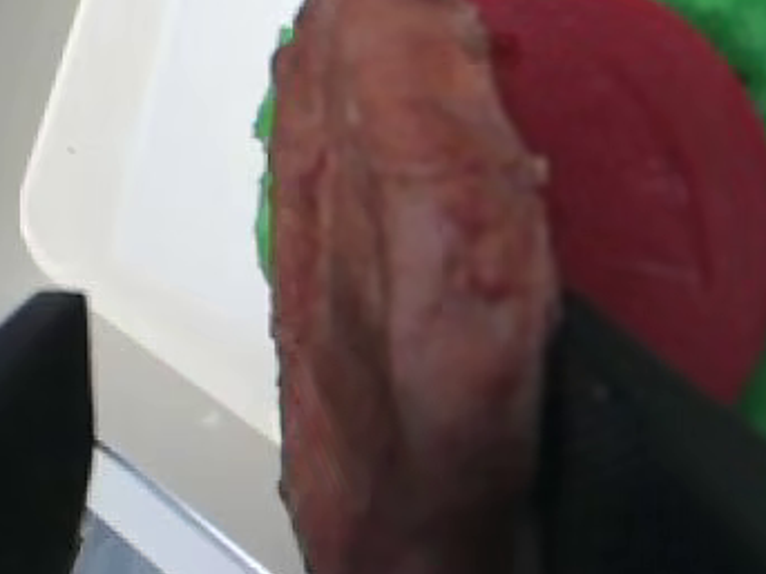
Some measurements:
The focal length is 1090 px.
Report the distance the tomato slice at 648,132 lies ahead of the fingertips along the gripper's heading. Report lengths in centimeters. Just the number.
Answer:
4.1
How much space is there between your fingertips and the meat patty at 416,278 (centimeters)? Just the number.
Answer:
3.0
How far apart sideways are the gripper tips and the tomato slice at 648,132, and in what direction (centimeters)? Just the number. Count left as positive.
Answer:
-5.0
